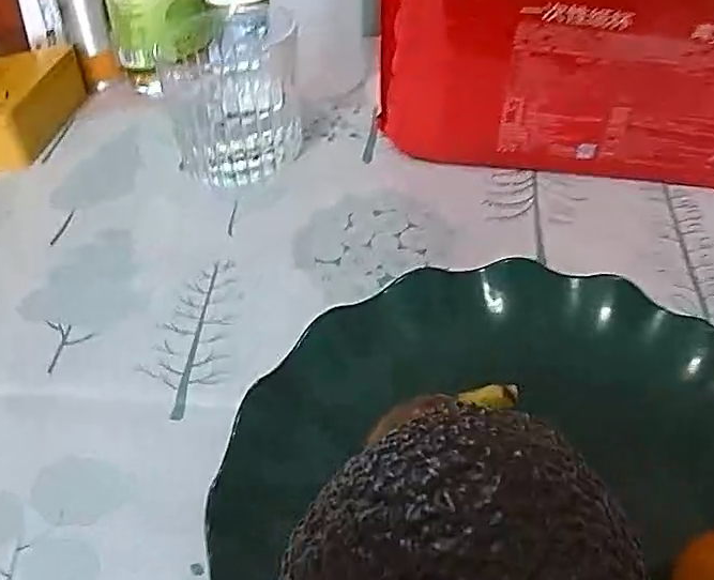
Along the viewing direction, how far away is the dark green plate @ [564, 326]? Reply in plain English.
In camera coordinates, the dark green plate @ [564, 326] has a depth of 0.283 meters.
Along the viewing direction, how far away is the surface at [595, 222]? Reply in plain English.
In camera coordinates, the surface at [595, 222] has a depth of 0.356 meters.
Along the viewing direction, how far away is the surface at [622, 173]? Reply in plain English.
In camera coordinates, the surface at [622, 173] has a depth of 0.378 meters.
